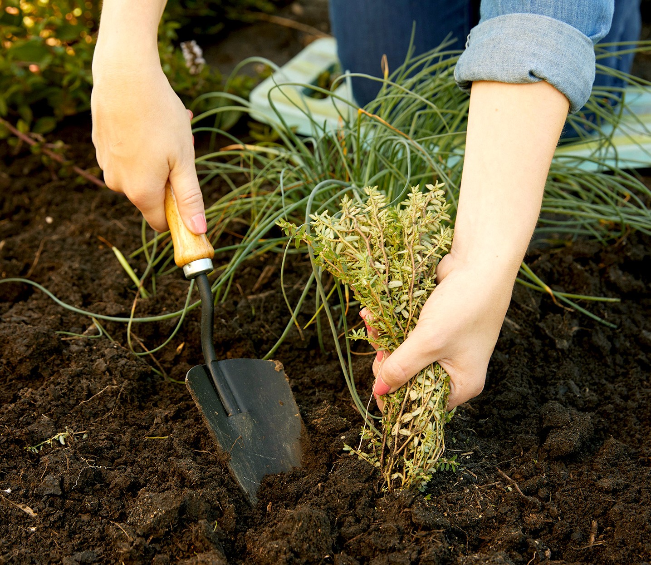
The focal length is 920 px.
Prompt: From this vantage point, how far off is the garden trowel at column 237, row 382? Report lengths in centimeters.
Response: approx. 69.3 cm

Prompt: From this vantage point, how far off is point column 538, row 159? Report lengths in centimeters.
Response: approx. 59.7 cm

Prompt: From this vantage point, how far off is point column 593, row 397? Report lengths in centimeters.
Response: approx. 72.8 cm

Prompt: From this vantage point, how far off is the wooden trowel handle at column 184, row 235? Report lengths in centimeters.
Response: approx. 68.1 cm

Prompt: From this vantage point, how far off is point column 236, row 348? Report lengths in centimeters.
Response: approx. 76.9 cm

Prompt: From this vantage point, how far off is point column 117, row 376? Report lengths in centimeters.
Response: approx. 71.5 cm

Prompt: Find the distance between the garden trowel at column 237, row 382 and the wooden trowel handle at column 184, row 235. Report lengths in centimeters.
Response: approx. 11.7 cm

